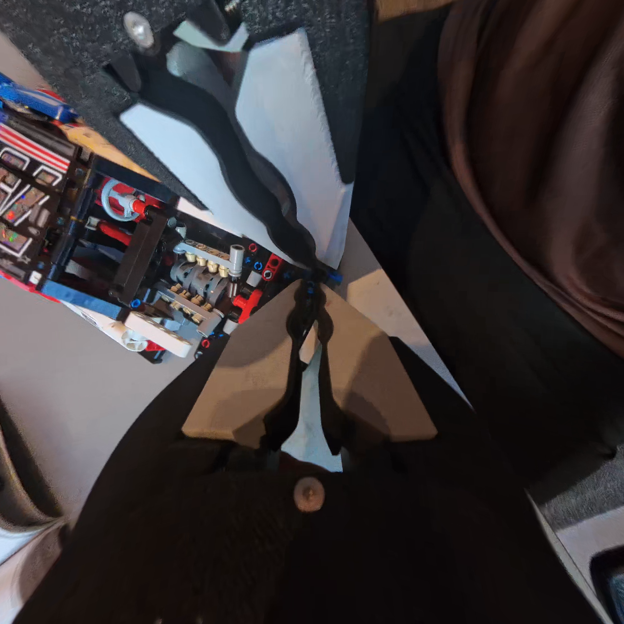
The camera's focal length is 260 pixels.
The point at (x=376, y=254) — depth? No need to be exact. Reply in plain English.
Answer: Approximately 25 cm.
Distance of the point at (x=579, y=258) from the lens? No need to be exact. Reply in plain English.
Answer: Its depth is about 17 cm.
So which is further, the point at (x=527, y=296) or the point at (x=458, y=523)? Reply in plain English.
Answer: I'd go with the point at (x=527, y=296).
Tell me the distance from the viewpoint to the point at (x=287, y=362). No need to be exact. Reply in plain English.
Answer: The depth is 8 cm.
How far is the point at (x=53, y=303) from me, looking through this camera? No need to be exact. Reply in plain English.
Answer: 21 cm.
